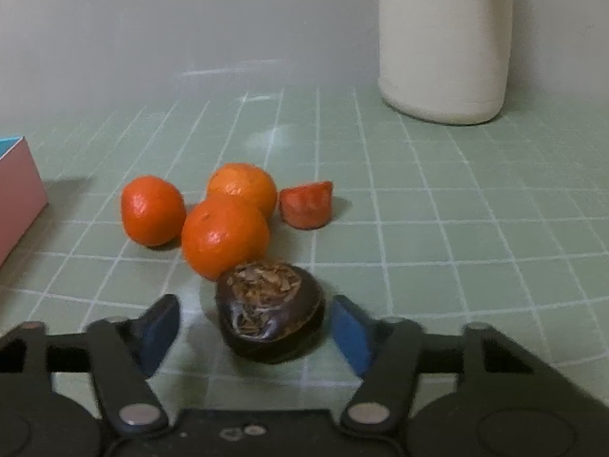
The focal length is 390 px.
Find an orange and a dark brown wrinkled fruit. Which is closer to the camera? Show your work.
Orange: at (226, 232), depth ≈ 17.1 cm
Dark brown wrinkled fruit: at (272, 305), depth ≈ 14.4 cm
Comparison: 14.4 < 17.1
Answer: dark brown wrinkled fruit
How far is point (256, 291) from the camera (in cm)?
14.9
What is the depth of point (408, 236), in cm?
20.1
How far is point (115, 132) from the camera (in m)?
0.37
